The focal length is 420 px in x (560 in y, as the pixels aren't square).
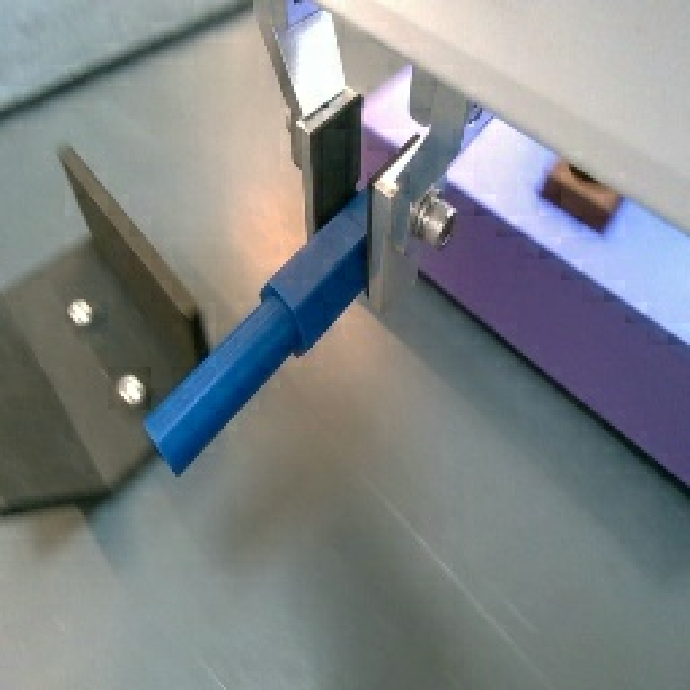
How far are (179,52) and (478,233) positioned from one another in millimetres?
309

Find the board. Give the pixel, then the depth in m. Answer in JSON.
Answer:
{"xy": [575, 297], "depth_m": 0.182}

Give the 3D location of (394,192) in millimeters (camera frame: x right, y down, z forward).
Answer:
(16, -31, 115)

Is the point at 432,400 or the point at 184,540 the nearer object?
the point at 184,540

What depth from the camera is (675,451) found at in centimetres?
18.0

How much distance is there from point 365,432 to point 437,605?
0.205ft

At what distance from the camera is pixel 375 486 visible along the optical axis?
18.5 cm

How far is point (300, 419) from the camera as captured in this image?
20.0 cm

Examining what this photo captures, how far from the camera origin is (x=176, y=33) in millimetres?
379

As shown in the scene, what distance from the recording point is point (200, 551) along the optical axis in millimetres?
169

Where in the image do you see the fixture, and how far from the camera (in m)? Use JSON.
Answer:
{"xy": [95, 338], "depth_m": 0.210}

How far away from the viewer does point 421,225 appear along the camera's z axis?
121 millimetres

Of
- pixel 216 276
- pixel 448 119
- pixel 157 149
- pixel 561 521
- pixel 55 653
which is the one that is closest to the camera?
pixel 448 119

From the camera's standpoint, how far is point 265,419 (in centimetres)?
19.9

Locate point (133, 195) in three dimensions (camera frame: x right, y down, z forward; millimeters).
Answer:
(-135, -74, 276)

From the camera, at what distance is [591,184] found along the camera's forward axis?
18.7 cm

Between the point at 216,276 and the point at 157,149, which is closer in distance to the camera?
the point at 216,276

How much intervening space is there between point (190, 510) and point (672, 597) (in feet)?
0.647

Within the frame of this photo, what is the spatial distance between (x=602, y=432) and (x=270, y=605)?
0.538ft
